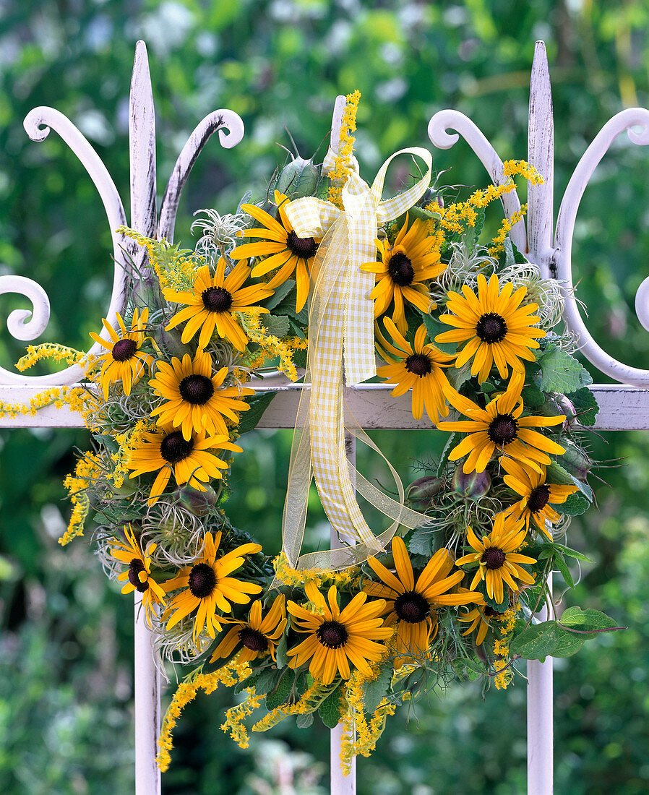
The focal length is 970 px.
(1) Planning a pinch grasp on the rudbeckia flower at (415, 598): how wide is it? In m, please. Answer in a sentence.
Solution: In reality, the rudbeckia flower at (415, 598) is 0.090 meters wide.
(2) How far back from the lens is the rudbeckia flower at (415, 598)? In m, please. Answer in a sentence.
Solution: The rudbeckia flower at (415, 598) is at a depth of 0.712 meters.
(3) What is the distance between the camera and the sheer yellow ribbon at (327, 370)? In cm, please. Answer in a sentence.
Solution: The estimated depth of the sheer yellow ribbon at (327, 370) from the camera is 70.5 centimeters.
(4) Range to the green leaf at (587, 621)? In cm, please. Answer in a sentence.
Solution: Relative to the camera, the green leaf at (587, 621) sits at a depth of 70.8 centimeters.
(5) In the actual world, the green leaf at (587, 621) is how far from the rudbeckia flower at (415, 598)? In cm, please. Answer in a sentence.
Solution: The actual distance between the green leaf at (587, 621) and the rudbeckia flower at (415, 598) is close to 12.7 centimeters.
